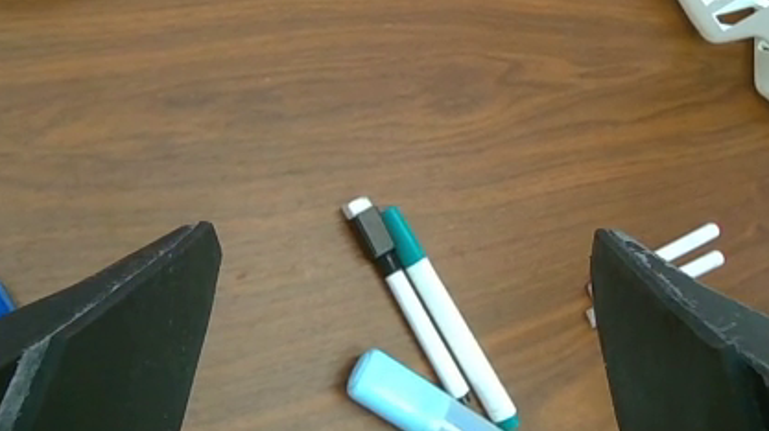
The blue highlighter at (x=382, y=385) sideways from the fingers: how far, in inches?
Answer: left by 0.7 inches
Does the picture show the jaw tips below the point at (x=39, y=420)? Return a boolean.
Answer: false
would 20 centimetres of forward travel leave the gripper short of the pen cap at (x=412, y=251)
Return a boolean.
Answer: false
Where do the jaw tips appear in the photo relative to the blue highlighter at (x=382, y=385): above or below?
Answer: above
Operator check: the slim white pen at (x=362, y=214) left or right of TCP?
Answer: left
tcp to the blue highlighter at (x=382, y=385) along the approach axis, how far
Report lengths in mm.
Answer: approx. 43 millimetres
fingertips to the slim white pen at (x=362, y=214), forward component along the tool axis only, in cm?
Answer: approx. 11.7 centimetres
